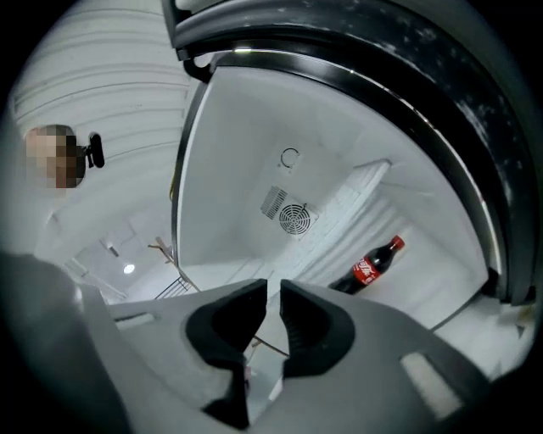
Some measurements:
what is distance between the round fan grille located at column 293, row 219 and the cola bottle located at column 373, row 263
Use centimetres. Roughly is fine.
22 centimetres
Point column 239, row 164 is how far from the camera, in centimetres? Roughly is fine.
23 centimetres
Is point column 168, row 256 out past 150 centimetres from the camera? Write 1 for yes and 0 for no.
0
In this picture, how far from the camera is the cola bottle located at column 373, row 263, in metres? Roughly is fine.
0.23 metres
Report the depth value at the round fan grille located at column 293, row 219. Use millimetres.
327 millimetres
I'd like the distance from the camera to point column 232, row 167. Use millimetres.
218 millimetres
